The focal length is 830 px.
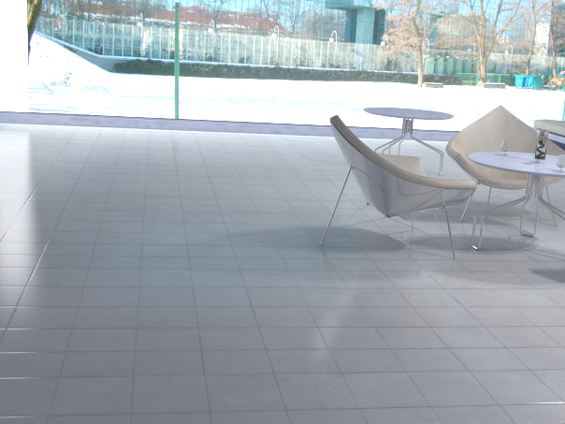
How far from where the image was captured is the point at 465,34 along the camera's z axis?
11384 mm

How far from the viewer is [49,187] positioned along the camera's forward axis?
5.99 meters

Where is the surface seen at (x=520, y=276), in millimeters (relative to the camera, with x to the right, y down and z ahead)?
(1285, 348, 4421)

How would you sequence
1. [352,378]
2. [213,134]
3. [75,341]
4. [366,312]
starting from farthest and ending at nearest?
[213,134]
[366,312]
[75,341]
[352,378]

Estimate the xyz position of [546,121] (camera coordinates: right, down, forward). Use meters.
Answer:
(2.90, -0.99, 9.00)

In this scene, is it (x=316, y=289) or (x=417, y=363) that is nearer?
(x=417, y=363)

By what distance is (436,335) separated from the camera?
348cm

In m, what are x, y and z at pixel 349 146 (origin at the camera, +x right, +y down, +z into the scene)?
(0.37, -0.36, 4.61)

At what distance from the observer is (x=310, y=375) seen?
3.01 m

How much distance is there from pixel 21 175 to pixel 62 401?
3957 mm

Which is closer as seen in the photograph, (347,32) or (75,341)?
(75,341)

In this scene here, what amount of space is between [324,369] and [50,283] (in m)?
1.50

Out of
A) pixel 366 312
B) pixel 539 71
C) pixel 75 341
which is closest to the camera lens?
pixel 75 341

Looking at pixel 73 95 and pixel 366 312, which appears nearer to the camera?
pixel 366 312

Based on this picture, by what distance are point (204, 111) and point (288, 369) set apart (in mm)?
8341

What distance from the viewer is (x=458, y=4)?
11.3 m

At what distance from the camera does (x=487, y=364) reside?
3.19 m

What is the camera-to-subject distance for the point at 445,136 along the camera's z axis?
9954mm

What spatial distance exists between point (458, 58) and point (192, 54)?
12.0 feet

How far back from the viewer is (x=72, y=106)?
1085 cm

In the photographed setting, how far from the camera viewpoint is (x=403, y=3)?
11.2 metres

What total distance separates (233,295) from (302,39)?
25.3 ft

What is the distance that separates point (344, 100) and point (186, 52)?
2211 mm
